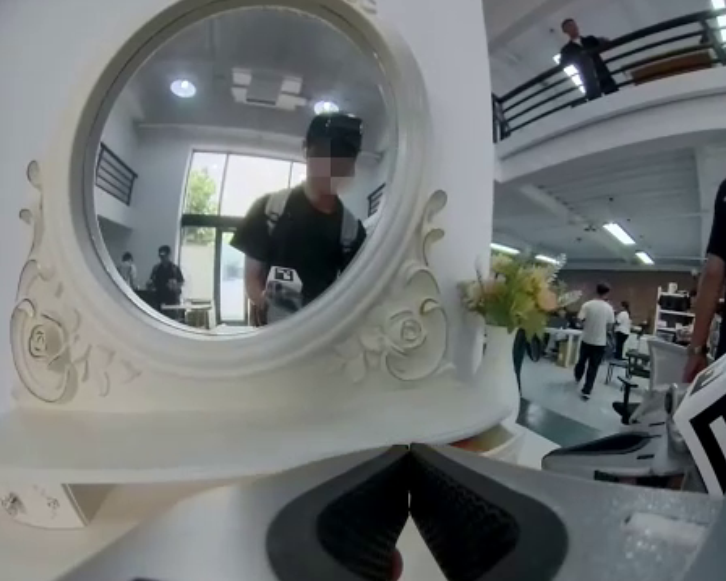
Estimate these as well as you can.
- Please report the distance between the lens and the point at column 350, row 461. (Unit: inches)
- Looks like 3.3 in.
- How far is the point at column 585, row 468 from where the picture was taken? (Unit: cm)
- 10.0 cm.
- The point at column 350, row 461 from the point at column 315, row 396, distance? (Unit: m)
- Just about 0.258 m.
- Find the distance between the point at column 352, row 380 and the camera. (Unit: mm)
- 336 mm, roughly.
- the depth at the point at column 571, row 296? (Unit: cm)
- 32.8 cm or so.
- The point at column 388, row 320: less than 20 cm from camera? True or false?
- False.
